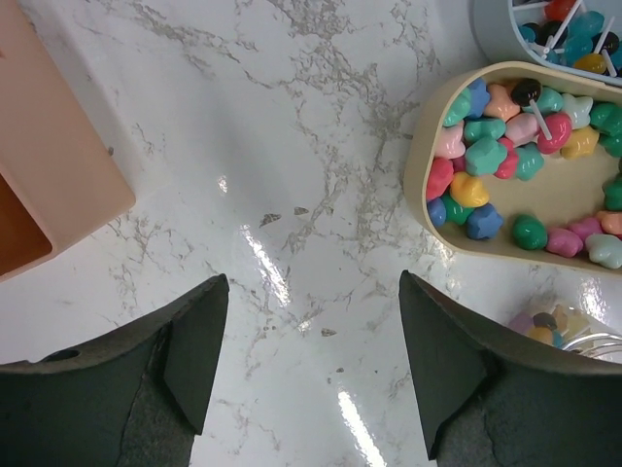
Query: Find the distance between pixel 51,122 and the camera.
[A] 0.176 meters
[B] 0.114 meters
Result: [A]
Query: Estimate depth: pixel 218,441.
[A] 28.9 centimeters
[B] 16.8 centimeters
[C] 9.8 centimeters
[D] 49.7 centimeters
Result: [A]
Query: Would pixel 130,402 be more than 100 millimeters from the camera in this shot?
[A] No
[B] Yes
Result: [A]
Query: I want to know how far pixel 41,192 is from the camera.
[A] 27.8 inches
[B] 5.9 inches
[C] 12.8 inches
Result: [B]
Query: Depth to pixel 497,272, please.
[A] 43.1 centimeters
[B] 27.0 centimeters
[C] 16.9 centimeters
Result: [B]
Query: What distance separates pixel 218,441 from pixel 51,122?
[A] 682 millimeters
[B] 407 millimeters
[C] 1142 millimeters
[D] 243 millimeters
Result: [D]
